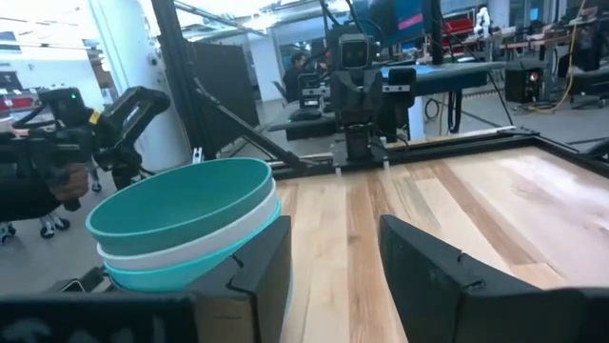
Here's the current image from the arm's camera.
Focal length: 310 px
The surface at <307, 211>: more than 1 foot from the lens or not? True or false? true
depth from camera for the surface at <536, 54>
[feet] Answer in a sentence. It's about 15 feet away.
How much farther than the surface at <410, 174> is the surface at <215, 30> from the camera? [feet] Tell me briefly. 13 feet farther.
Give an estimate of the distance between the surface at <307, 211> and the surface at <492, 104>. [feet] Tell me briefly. About 16 feet, straight-line.
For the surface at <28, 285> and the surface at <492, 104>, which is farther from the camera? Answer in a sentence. It would be the surface at <492, 104>.
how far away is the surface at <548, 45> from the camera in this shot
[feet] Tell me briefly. About 14 feet from the camera.
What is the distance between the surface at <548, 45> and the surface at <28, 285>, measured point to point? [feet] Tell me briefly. Estimated: 20 feet.
